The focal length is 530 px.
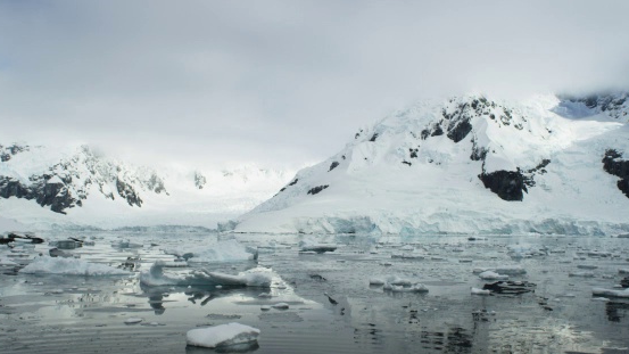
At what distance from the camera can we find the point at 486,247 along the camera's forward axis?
42.0 m

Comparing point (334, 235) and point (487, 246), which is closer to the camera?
point (487, 246)

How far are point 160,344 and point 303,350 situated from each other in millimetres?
2295

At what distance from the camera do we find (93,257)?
27.0m

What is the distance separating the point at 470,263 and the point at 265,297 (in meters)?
14.8

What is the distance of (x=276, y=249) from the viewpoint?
38.0 m

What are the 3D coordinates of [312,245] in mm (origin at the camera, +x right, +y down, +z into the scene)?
(-153, 4564, 35085)

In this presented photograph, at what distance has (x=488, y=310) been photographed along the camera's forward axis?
12.4 metres

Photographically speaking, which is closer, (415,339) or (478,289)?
(415,339)

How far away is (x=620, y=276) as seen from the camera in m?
20.1

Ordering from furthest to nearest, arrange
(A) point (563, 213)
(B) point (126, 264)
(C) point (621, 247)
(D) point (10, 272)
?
(A) point (563, 213)
(C) point (621, 247)
(B) point (126, 264)
(D) point (10, 272)

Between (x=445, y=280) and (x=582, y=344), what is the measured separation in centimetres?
936

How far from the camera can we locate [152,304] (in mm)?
12447

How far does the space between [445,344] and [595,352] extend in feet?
7.74

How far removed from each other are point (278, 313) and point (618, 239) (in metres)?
60.4

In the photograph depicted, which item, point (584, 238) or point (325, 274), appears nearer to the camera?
point (325, 274)

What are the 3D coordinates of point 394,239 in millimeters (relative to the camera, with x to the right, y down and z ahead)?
(8645, 6824, 57235)

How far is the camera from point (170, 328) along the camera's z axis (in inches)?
382

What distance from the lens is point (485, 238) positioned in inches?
2428

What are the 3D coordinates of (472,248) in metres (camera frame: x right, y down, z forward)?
(12.02, 5.47, 40.08)

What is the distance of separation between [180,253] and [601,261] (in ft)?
72.4

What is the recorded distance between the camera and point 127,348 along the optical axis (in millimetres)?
8080

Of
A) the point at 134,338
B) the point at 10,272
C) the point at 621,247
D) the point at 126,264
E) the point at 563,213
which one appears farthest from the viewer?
the point at 563,213
